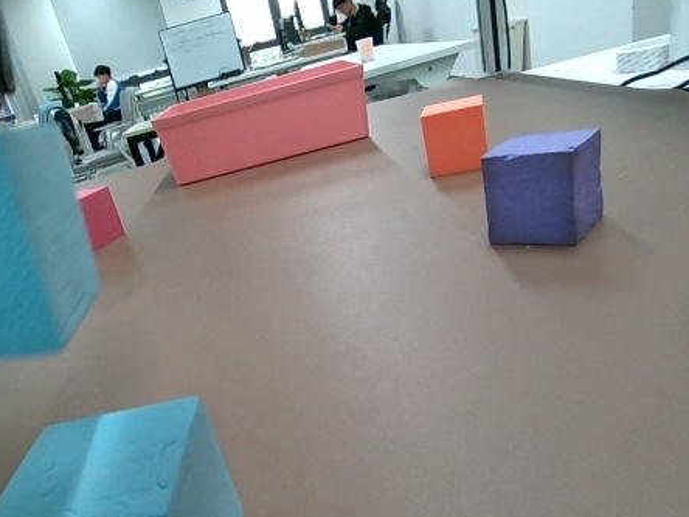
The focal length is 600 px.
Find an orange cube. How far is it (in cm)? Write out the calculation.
Pixel: (455, 131)
Edge pixels: (450, 101), (462, 171)
Span in the image = √((462 − 450)² + (171 − 101)²) = 71 px
True span ≈ 7.2 cm
Depth = focal length × true span / span in the image = 600 × 7.2 / 71 = 60.8 cm
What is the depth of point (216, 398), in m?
0.332
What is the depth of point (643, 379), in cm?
25.7
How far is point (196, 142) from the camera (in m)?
0.901
